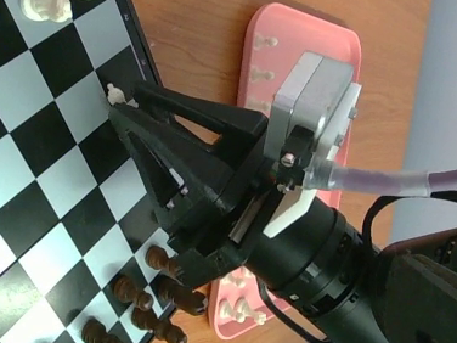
<question>Camera distance of the pink tray at x=310, y=32? Use cm. Return JSON.</question>
<answer>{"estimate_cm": 48.1}</answer>
<question>do i go right to grab the pink tray at x=310, y=32? Return JSON.</question>
<answer>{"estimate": true}</answer>
